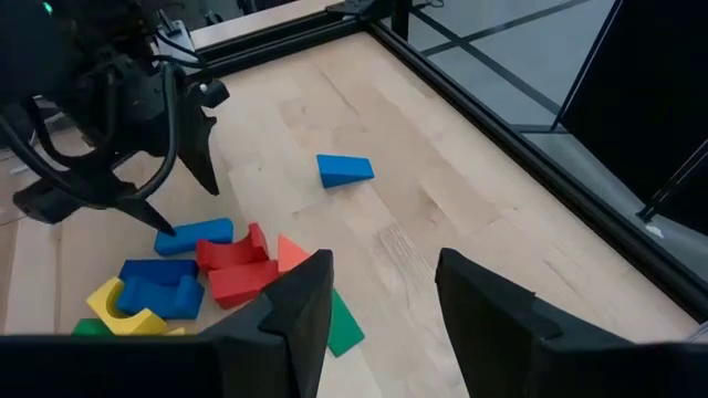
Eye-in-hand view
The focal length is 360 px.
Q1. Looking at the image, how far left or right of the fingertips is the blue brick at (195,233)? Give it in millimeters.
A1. Left 172 mm.

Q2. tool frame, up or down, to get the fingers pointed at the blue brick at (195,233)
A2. Down.

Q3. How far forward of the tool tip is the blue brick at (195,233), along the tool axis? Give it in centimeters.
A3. 22.5 cm.

